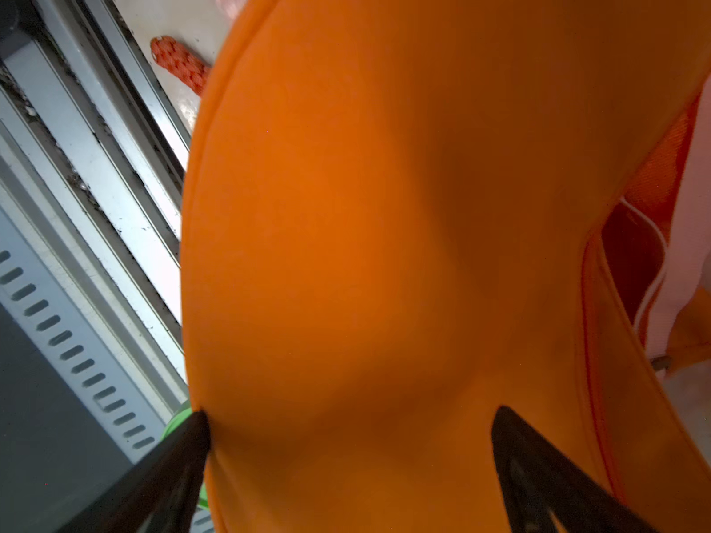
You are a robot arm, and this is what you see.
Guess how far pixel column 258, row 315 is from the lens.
Approx. 0.081 m.

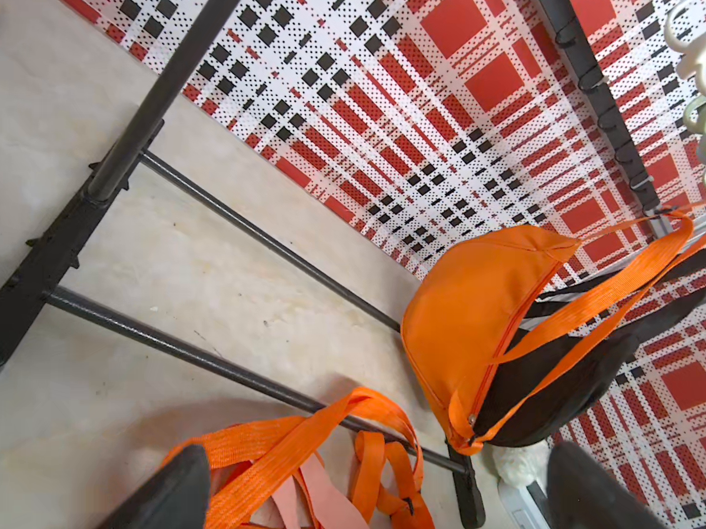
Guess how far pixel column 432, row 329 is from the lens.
Approx. 0.550 m.

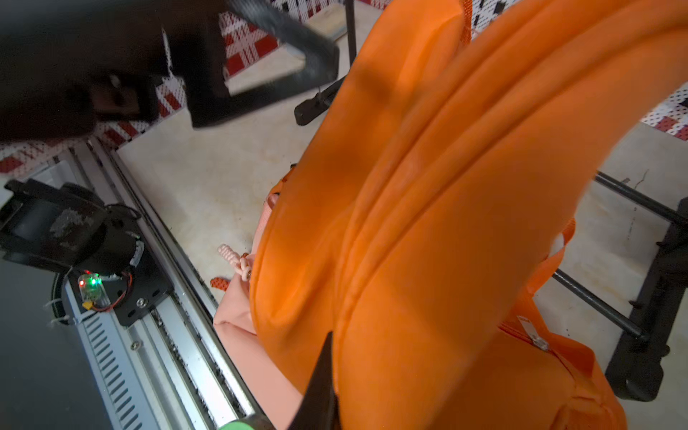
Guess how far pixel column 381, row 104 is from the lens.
Approx. 0.126 m.

